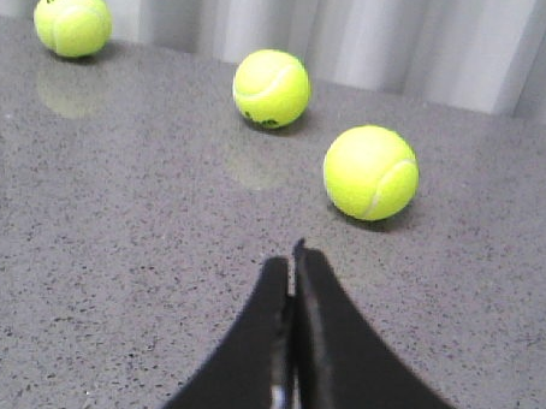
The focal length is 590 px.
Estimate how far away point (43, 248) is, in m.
0.35
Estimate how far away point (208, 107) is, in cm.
54.2
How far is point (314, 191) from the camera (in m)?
0.45
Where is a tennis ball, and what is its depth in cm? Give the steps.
Pixel: (369, 164)
Edge pixels: (336, 139), (403, 206)
Size in pixels = sqrt((403 - 336)**2 + (206 - 139)**2) = 95 px
Actual size ~ 6.6 cm
Distance from the camera = focal length * actual size / size in pixels = 590 * 6.6 / 95 = 41.0 cm
